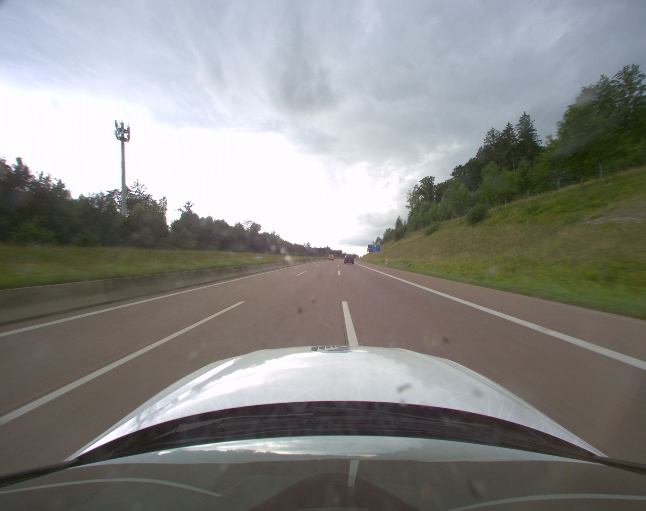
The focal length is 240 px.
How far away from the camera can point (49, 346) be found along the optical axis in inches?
166

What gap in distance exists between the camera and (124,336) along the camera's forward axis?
4.71 meters

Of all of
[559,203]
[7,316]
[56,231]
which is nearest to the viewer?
[7,316]

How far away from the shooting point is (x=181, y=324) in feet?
18.2

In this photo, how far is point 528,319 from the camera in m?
5.59

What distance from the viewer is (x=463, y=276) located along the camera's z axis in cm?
1595

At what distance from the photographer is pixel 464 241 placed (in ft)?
102

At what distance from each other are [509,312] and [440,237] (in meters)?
41.4

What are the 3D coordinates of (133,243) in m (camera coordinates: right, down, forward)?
(-44.01, -2.34, 54.78)

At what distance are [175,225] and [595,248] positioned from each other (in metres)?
91.7

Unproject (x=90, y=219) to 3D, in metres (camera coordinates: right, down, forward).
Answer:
(-43.86, -6.26, 44.63)

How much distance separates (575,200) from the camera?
71.0ft

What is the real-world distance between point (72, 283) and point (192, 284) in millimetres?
5877

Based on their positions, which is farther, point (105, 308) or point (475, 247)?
point (475, 247)

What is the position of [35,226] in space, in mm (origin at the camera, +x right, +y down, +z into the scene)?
(-39841, -3639, 32928)

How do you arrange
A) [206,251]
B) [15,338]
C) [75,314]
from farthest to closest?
[206,251], [75,314], [15,338]

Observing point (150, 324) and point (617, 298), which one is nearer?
point (150, 324)

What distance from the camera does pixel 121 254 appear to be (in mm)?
41172

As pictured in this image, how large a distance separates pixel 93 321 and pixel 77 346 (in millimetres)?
2230

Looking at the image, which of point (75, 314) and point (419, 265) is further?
point (419, 265)

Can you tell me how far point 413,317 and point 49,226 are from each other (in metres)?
58.5

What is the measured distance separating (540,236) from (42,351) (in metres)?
26.4

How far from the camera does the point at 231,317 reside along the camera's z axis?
6.17 m
